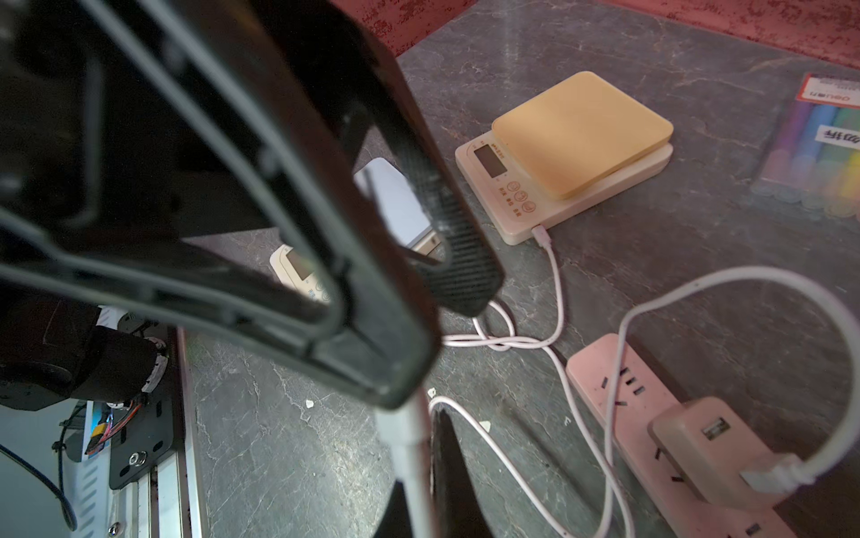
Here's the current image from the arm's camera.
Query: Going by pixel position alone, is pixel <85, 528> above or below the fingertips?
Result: below
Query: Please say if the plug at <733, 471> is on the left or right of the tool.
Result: right
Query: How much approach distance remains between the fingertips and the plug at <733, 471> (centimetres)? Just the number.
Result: 2.1
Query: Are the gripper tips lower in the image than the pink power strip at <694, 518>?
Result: no
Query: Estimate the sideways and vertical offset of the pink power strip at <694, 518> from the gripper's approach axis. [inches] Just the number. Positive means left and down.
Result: (-5.7, 3.9)
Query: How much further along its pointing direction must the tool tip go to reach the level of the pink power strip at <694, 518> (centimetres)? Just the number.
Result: 2.7
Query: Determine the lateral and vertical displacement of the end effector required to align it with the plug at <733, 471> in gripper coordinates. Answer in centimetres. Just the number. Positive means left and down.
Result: (-13.8, 5.1)
